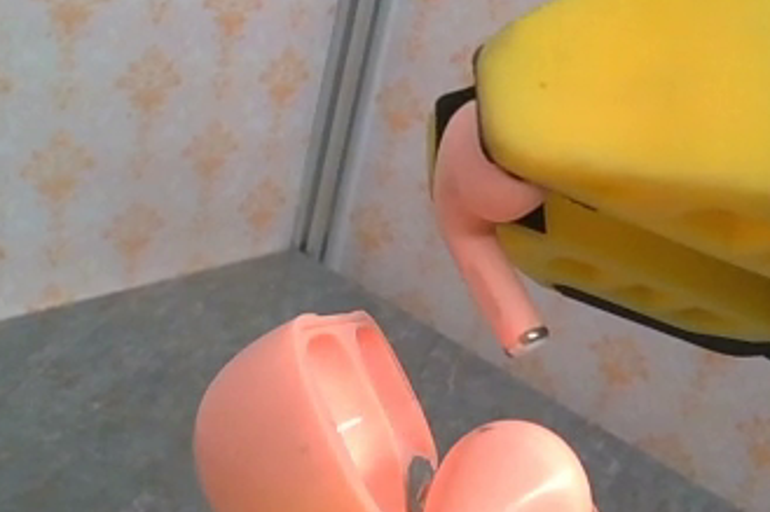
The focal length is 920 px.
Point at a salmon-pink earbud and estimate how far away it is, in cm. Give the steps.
Pixel: (476, 197)
Edges: (450, 250), (542, 204)
Span in pixels = √((542 − 450)² + (250 − 204)²) = 103 px
Real span ≈ 1.3 cm
Distance from the camera = focal length × real span ÷ span in pixels = 920 × 1.3 ÷ 103 = 11.6 cm
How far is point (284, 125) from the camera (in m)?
0.844
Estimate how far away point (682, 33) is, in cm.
9.4
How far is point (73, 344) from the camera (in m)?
0.651
